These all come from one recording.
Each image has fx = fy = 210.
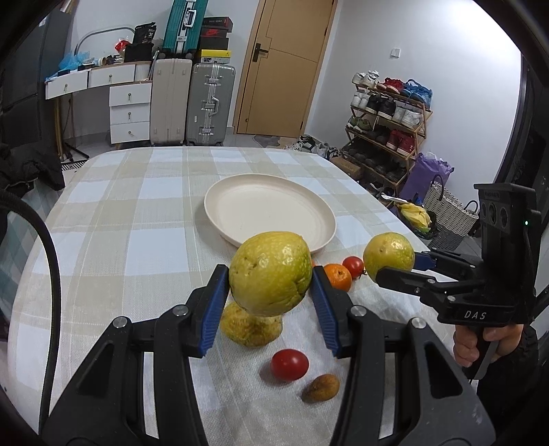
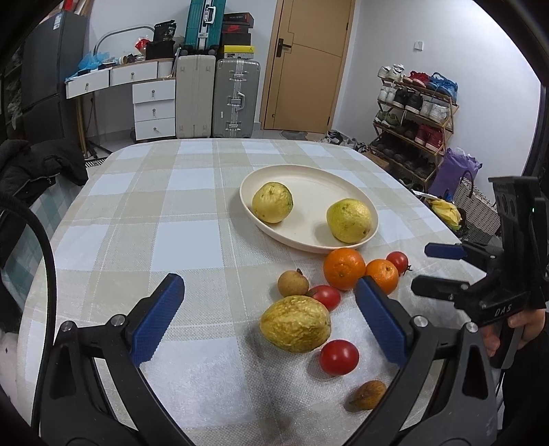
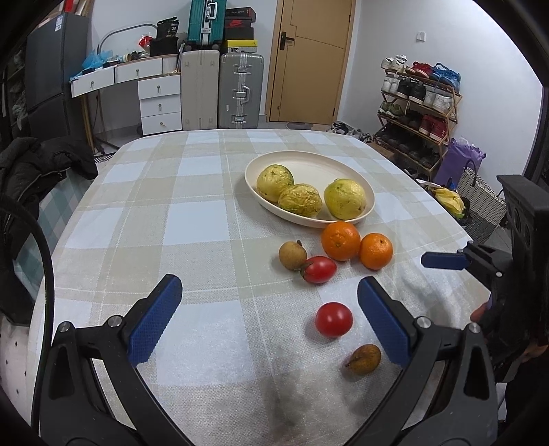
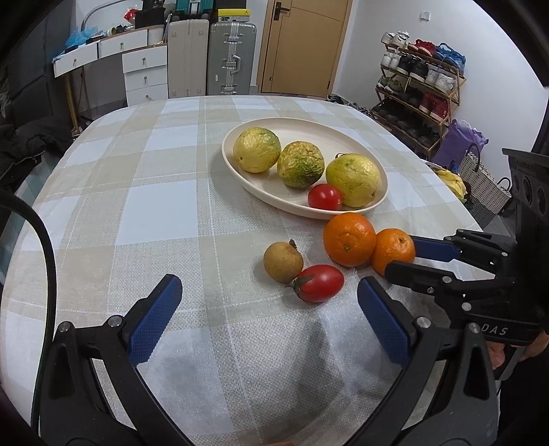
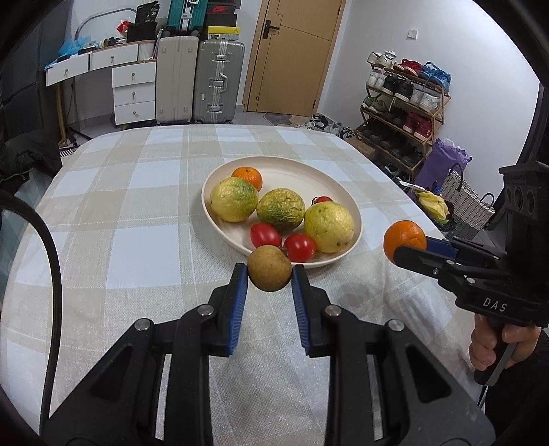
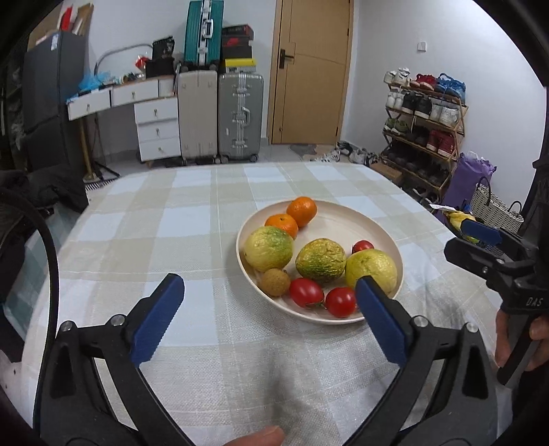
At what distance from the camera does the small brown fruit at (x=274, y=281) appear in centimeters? 21.9
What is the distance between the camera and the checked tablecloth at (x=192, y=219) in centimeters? 35.2
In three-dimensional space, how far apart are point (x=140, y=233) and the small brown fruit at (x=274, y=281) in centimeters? 24.4
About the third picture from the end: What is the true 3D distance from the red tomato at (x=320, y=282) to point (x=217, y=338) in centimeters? 8.9
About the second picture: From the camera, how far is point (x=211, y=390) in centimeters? 12.8
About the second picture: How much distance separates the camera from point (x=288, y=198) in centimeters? 29.4
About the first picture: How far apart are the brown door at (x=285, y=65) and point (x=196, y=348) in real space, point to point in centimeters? 298.7
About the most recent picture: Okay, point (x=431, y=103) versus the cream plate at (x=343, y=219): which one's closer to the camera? cream plate at (x=343, y=219)
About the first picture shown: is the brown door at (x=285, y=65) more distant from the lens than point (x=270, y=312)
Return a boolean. true
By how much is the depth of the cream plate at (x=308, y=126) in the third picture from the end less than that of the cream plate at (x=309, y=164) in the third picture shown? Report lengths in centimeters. 9.3
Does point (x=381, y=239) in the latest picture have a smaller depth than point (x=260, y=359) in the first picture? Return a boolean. false
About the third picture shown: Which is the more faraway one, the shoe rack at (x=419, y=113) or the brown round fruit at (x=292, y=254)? shoe rack
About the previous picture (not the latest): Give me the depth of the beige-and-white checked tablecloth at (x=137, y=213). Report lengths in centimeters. 26.0
